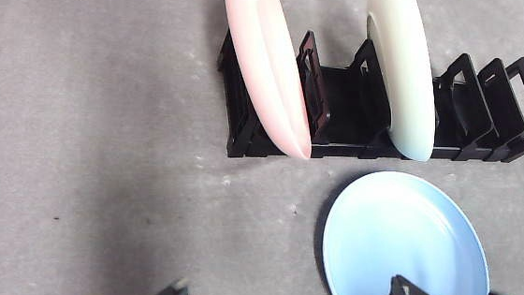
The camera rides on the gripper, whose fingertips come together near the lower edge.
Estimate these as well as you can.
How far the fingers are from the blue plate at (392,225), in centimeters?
36.8 centimeters.
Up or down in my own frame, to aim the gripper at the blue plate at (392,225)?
Down.
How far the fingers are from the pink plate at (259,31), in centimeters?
23.9 centimeters.
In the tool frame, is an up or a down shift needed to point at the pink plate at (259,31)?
Up.
